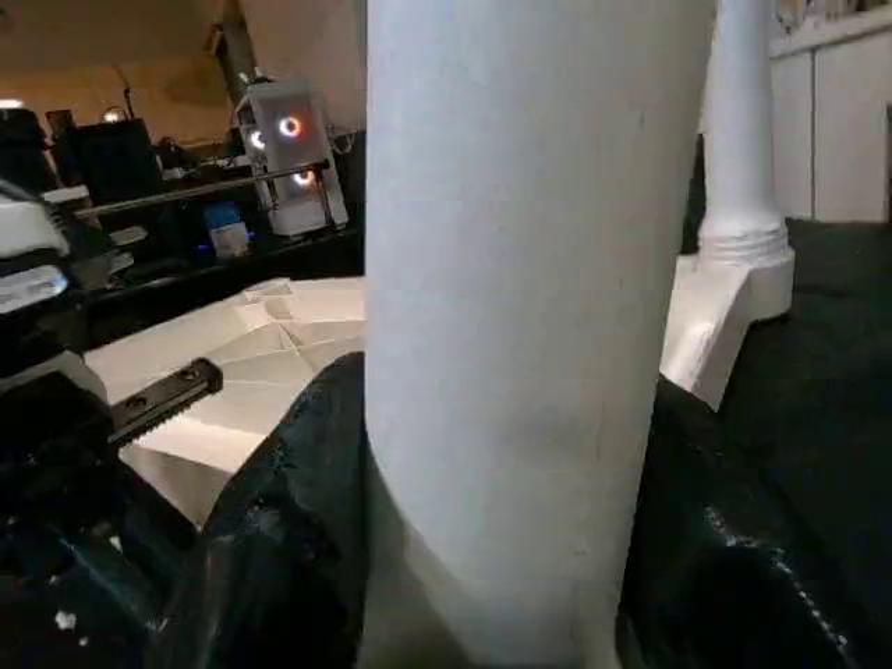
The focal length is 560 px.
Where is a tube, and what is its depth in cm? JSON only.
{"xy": [530, 279], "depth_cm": 5.9}
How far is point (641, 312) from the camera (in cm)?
6.4
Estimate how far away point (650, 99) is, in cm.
5.6
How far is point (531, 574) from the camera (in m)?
0.070
